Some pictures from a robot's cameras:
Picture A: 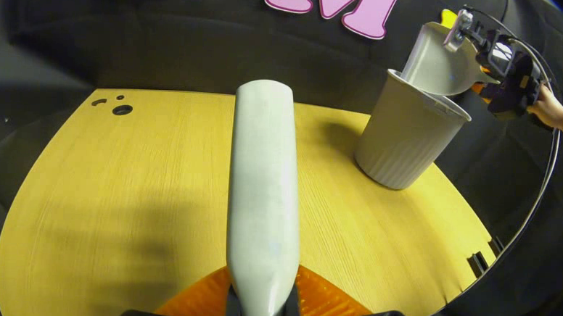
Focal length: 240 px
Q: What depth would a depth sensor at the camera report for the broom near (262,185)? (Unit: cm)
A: 12.1 cm
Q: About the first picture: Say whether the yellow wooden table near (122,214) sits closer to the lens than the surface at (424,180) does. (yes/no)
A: yes
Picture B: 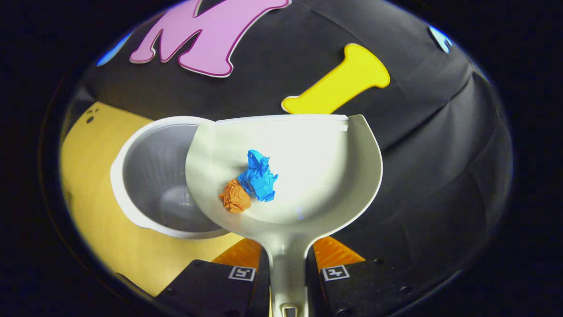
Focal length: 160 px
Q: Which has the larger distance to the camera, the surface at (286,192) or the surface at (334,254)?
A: the surface at (286,192)
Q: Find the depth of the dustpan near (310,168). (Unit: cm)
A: 15.2 cm
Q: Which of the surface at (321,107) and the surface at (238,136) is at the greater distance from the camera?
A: the surface at (321,107)
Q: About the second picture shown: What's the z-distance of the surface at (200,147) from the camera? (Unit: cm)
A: 15.2 cm
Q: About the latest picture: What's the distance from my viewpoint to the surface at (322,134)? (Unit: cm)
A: 16.3 cm
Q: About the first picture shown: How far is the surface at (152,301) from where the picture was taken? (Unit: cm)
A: 20.3 cm
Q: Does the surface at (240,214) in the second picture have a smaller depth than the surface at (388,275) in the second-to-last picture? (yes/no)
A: yes
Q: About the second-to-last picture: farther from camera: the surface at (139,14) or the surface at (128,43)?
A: the surface at (128,43)
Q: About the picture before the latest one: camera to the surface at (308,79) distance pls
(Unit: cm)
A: 69.1 cm
